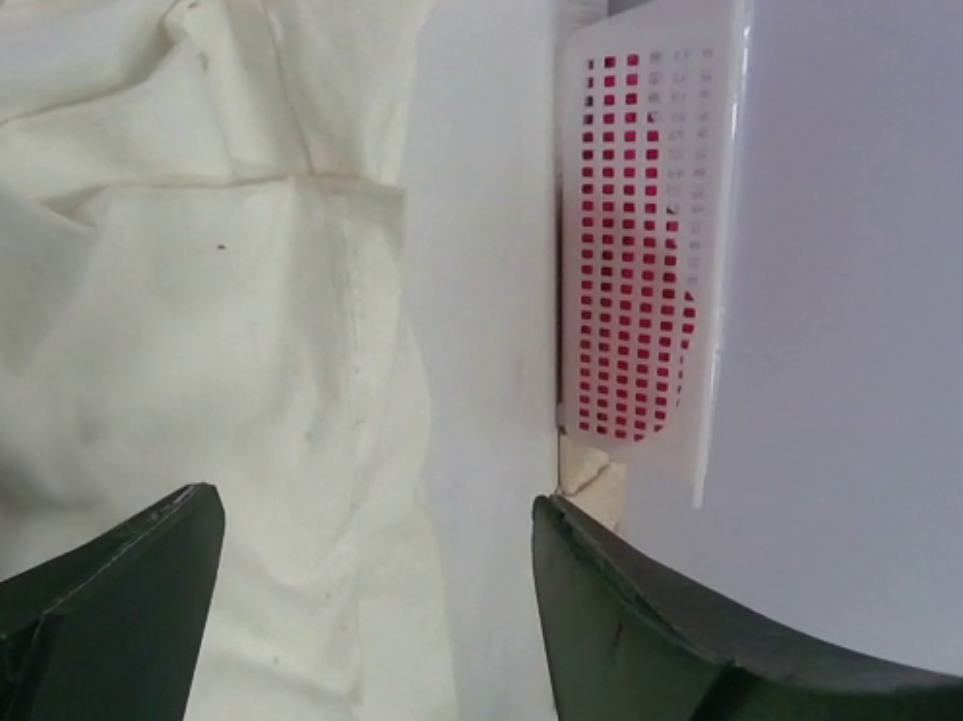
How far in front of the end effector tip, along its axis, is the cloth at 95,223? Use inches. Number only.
1.9
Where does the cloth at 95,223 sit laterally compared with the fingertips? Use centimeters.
left: 5.8
